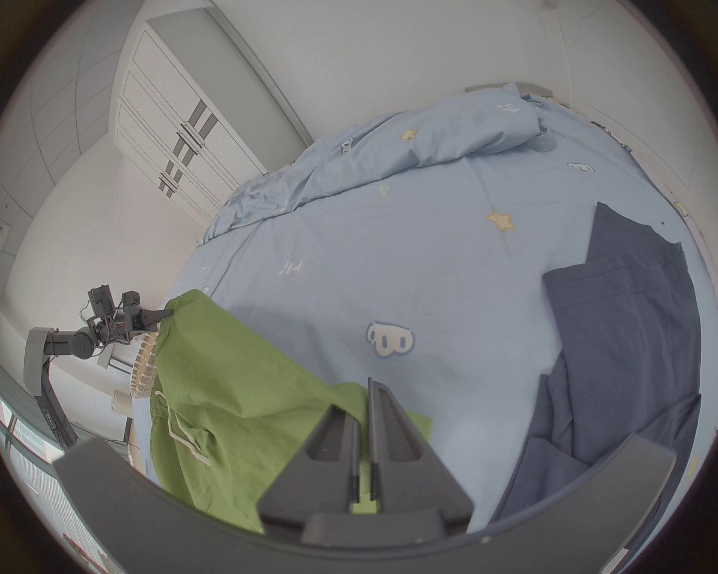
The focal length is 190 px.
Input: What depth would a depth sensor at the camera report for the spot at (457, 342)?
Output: Approx. 15.7 centimetres.
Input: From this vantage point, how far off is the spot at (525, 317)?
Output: Approx. 13.8 centimetres.
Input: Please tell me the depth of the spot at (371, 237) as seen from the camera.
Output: Approx. 28.6 centimetres.
